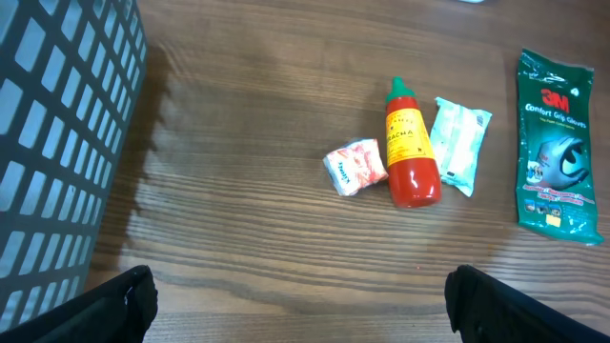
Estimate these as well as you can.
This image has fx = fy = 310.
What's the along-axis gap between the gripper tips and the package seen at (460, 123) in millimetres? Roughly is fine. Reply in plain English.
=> Along the tool axis, the package seen at (460, 123) sits beyond the tool tip by 332 mm.
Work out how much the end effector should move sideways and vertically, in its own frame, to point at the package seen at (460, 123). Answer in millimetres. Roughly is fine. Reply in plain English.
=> To center the package seen at (460, 123) on the tool axis, the gripper moves 210 mm right and 51 mm down.
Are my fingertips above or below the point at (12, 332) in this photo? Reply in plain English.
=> The fingertips appear above the point at (12, 332) in the photo.
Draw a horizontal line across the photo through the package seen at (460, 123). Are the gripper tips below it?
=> Yes.
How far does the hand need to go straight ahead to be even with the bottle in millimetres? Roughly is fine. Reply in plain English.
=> Only counting the approach direction, the bottle is forward of the fingertip plane by 262 mm.
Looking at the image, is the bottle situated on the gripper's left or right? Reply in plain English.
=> To reach the bottle, the hand has to go right.
